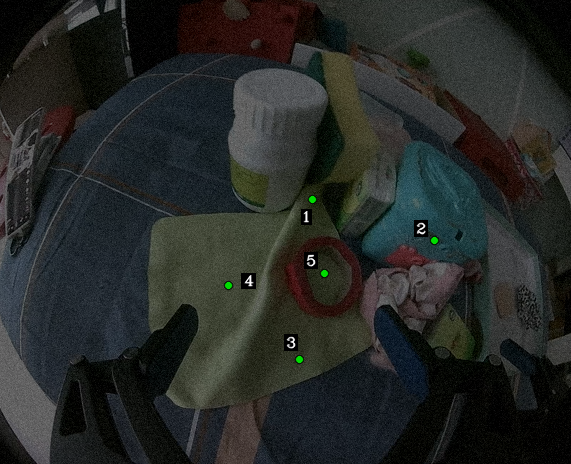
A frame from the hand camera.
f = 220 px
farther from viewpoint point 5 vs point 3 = point 5
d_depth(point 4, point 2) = 4 cm
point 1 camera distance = 17 cm
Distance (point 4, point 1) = 9 cm
